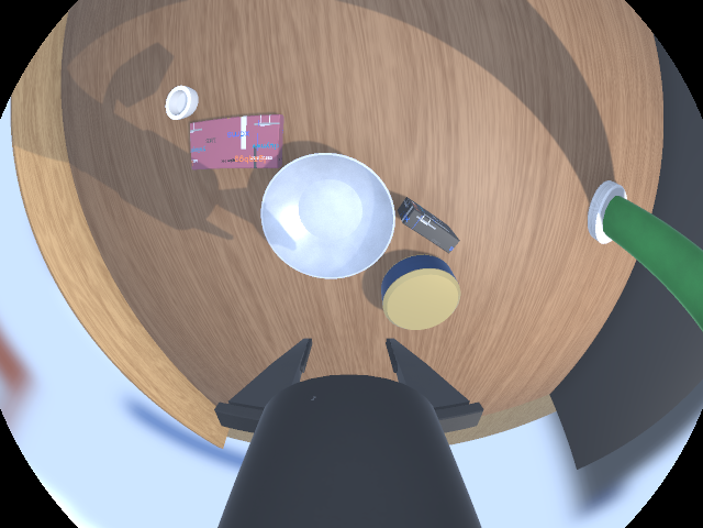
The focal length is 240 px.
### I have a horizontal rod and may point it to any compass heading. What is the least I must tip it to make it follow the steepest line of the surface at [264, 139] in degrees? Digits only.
0

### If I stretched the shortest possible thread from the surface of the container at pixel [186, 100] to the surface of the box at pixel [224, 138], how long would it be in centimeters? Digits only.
1

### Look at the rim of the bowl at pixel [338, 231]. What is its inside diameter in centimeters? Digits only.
11

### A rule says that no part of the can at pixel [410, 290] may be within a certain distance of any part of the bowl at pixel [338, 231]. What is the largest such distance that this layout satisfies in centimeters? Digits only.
3

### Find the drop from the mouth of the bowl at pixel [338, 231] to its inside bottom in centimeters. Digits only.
3

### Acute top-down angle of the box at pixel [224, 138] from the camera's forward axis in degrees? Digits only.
87

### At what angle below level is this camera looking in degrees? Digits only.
58

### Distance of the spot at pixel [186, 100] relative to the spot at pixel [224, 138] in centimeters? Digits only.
7

